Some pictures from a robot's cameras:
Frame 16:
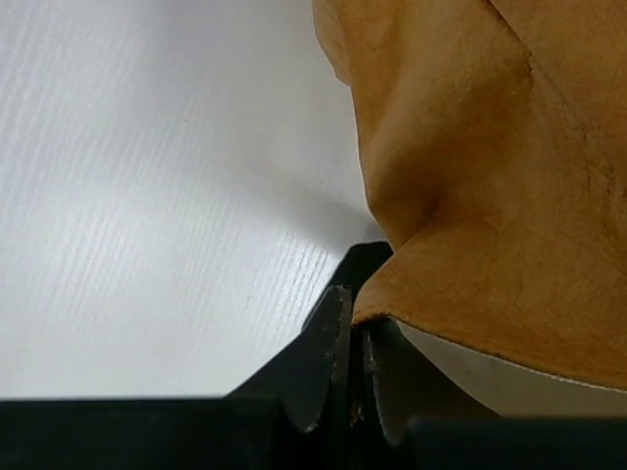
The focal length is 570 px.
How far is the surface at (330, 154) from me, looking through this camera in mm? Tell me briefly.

Approximately 326 millimeters.

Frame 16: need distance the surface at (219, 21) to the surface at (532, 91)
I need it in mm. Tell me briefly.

It's about 206 millimeters.

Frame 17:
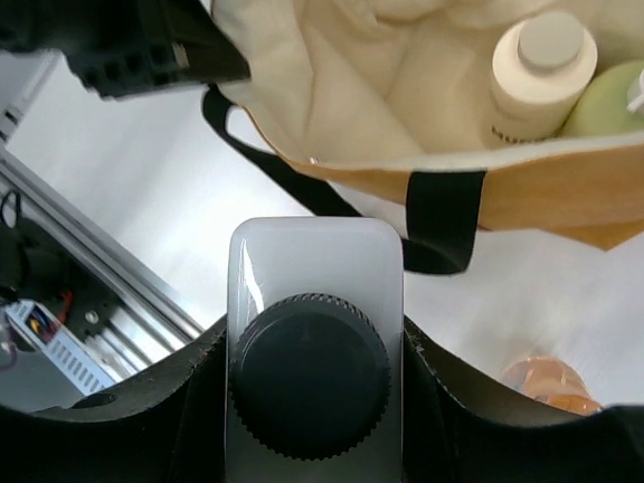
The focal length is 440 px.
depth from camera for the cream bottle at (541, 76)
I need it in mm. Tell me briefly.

Roughly 295 millimeters.

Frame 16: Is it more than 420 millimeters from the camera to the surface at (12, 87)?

No.

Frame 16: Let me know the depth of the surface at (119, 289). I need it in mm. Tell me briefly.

About 327 millimeters.

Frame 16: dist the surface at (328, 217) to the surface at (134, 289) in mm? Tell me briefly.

About 117 millimeters, straight-line.

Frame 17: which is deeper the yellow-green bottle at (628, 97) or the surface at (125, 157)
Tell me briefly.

The more distant is the surface at (125, 157).

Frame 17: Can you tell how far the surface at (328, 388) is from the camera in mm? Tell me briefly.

It's about 89 millimeters away.

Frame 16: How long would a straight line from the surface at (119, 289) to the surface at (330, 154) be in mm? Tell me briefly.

139 millimeters or so.

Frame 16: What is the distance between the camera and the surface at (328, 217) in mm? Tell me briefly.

About 339 millimeters from the camera.

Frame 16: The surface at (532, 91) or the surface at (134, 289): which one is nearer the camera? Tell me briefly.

The surface at (532, 91) is closer.

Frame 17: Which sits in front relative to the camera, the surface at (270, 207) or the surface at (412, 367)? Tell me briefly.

the surface at (412, 367)

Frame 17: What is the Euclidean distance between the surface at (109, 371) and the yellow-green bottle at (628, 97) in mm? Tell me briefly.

roughly 569 millimeters

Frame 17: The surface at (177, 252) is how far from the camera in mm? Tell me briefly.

About 515 millimeters from the camera.

